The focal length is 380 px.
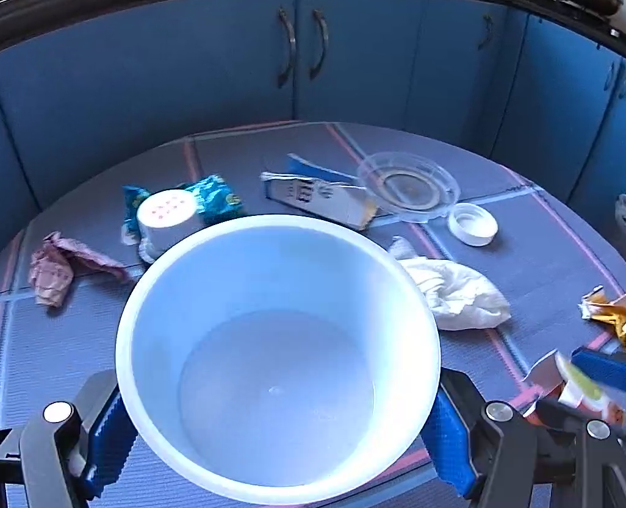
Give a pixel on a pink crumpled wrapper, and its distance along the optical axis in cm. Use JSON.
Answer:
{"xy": [57, 271], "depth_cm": 20.2}

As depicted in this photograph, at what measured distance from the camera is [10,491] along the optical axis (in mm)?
111

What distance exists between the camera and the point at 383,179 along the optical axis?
317 millimetres

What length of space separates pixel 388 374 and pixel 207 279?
0.208 feet

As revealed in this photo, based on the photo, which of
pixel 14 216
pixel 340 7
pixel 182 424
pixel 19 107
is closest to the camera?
pixel 182 424

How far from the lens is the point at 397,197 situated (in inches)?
11.89

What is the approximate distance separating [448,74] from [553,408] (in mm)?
904

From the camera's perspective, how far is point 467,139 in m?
1.225

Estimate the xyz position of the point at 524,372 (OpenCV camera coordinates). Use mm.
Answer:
(130, 72, 195)

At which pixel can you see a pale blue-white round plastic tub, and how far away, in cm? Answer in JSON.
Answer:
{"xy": [278, 360], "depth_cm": 12.2}

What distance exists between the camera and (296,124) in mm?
378

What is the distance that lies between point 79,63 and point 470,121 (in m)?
1.191

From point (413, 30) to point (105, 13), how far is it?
1.927 feet

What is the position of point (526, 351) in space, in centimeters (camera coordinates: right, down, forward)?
(13.7, 6.2, 20.6)

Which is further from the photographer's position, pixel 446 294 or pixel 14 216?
pixel 14 216

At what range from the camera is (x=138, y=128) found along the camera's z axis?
0.346 m

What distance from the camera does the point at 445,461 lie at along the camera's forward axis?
0.077 meters

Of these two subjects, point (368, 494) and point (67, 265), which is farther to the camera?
point (67, 265)

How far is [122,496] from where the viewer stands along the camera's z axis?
130 mm
